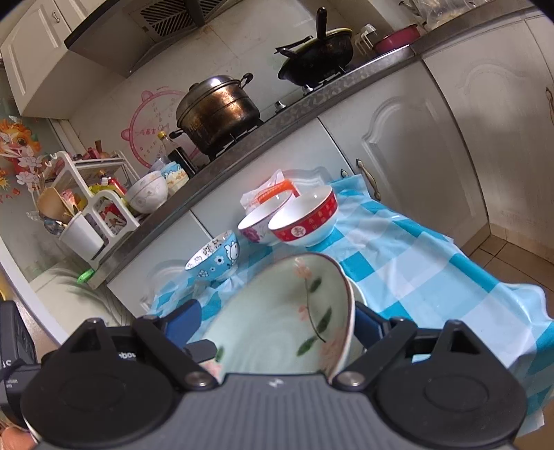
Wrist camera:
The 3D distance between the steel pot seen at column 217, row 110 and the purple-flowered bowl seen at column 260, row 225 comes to 45.4 cm.
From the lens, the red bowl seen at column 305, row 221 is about 31.7 cm away.
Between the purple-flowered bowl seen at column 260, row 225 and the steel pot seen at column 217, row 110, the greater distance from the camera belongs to the steel pot.
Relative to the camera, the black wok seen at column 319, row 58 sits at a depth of 61.3 cm.
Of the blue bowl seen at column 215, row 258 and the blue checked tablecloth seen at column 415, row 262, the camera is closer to the blue checked tablecloth.
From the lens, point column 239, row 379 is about 5.6 cm away.
